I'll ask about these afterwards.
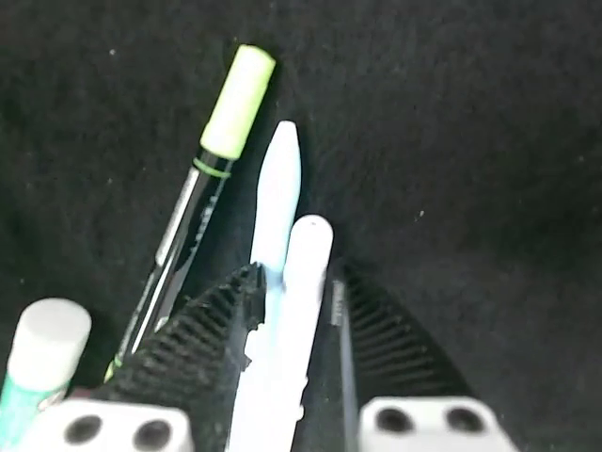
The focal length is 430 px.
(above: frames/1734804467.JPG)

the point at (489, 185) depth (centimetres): 12
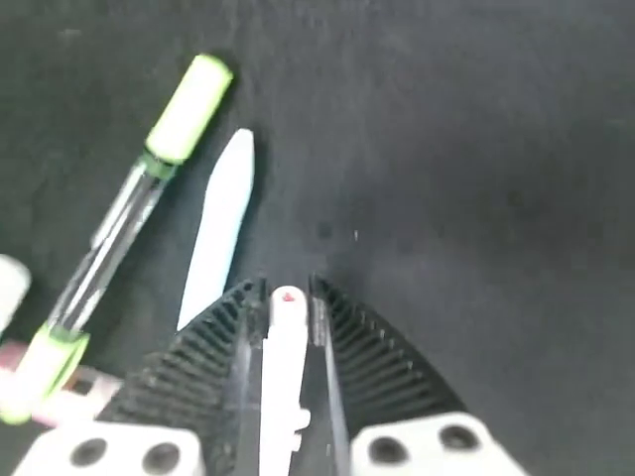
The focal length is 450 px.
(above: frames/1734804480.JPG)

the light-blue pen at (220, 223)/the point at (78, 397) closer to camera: light-blue pen at (220, 223)
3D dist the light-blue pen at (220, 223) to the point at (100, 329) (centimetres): 7
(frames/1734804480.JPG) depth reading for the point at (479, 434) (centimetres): 8
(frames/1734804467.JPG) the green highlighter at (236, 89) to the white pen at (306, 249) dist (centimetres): 5
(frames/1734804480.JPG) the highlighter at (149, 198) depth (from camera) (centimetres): 13
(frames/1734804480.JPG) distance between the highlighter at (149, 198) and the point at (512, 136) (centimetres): 10
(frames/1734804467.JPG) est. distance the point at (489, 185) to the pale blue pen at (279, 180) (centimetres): 6
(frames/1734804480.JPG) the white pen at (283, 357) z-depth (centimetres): 13
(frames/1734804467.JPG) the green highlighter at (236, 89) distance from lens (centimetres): 10
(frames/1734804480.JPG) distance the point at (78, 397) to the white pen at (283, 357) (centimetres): 9
